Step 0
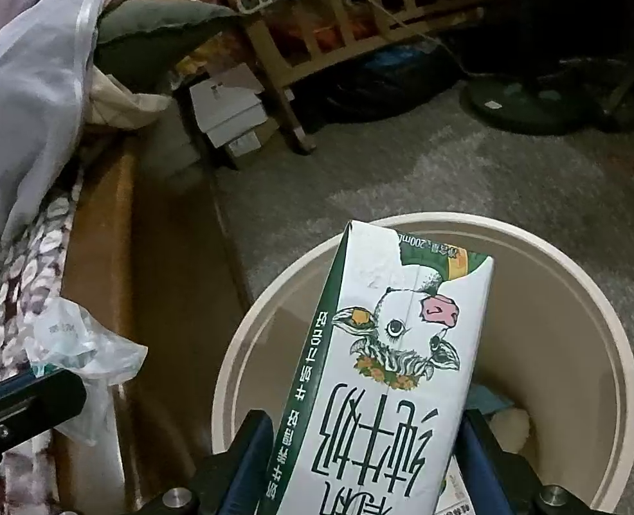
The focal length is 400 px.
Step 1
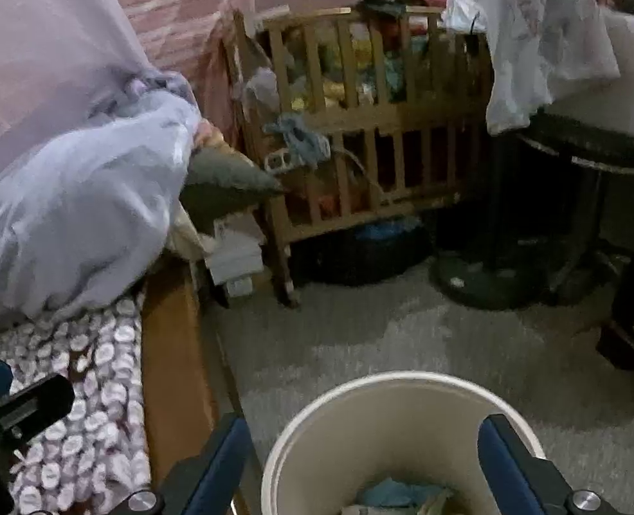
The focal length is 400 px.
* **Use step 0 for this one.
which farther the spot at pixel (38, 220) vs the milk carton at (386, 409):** spot at pixel (38, 220)
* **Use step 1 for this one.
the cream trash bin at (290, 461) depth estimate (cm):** 35.5
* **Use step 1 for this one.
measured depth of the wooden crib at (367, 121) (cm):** 104.0
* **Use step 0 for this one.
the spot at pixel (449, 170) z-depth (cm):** 83.3
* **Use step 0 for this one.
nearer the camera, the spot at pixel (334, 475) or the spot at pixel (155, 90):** spot at pixel (334, 475)
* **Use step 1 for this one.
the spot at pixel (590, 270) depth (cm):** 105.1
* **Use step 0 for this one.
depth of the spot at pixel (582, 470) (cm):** 19.1
